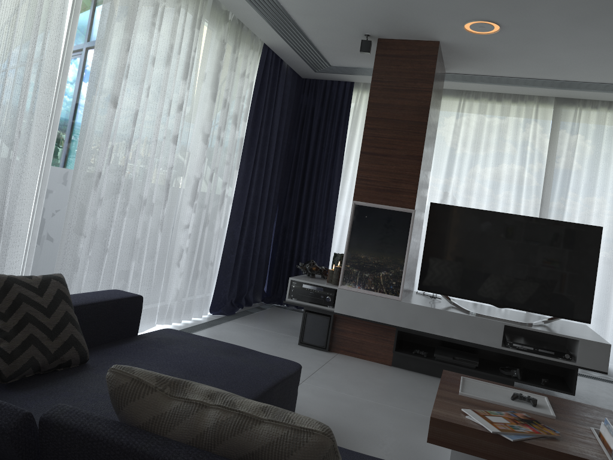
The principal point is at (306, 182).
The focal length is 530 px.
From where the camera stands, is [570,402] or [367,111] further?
[367,111]

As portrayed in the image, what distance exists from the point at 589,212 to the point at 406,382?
263cm

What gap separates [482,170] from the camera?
540 cm

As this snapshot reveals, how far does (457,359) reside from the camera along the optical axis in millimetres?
3863

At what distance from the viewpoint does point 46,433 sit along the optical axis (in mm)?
979

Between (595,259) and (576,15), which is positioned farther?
(595,259)

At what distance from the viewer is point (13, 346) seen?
5.81 feet

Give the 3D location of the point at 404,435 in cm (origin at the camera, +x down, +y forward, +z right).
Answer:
(130, 273, 51)

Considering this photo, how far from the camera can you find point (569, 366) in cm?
361

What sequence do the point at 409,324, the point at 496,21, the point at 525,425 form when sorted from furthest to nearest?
the point at 409,324 → the point at 496,21 → the point at 525,425

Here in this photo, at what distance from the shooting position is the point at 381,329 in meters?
4.08

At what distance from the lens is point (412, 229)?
4.06m

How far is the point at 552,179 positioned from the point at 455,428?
3.76 m

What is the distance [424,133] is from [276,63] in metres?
1.91

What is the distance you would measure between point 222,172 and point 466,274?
7.18 ft

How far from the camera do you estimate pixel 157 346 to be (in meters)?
2.48

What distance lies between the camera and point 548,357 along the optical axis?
144 inches

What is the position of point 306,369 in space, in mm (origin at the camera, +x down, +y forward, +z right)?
(1268, 3599, -2)

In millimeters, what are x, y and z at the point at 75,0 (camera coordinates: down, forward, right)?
(-1025, 2973, -1297)

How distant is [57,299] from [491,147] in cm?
452

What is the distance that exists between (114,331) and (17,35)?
1.52 meters

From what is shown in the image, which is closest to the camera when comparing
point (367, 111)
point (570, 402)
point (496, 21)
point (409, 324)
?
point (570, 402)

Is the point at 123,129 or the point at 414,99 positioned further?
the point at 414,99
